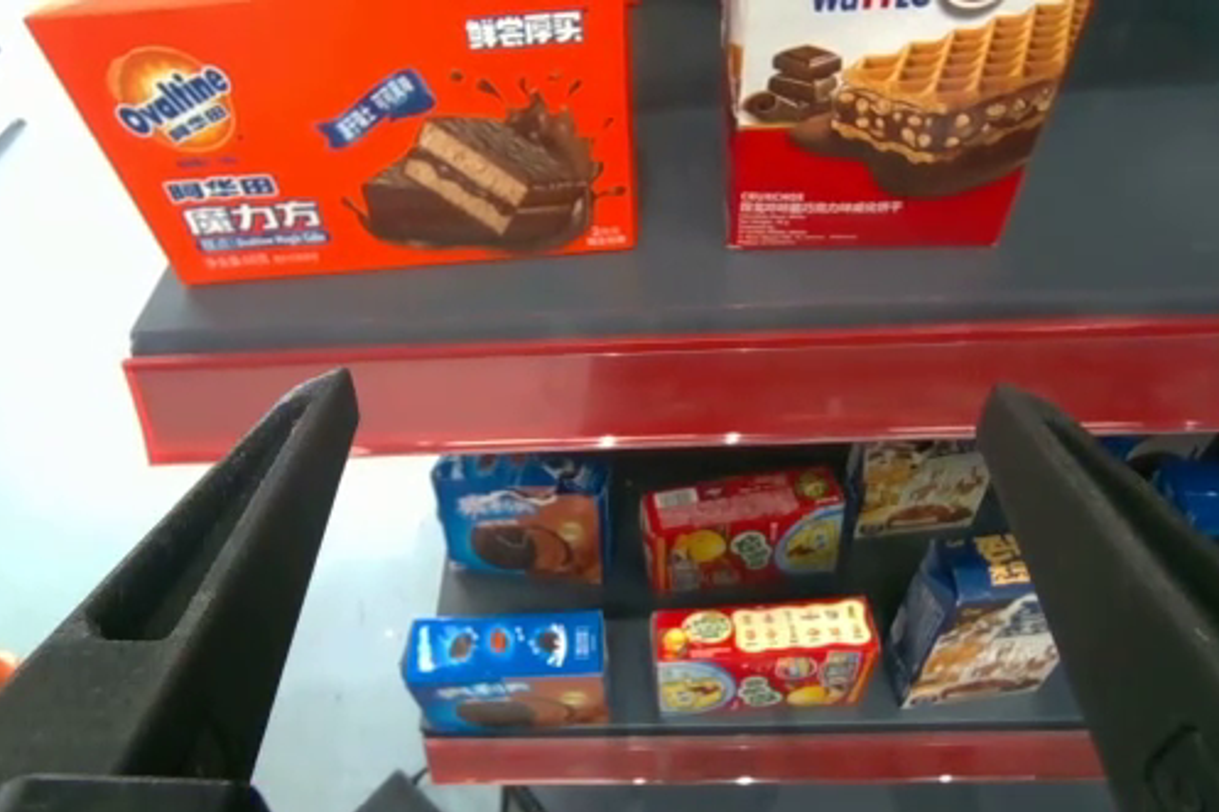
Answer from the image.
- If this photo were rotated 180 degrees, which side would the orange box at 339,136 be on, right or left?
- right
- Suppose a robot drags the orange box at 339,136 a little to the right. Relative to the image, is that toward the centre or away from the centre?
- toward the centre
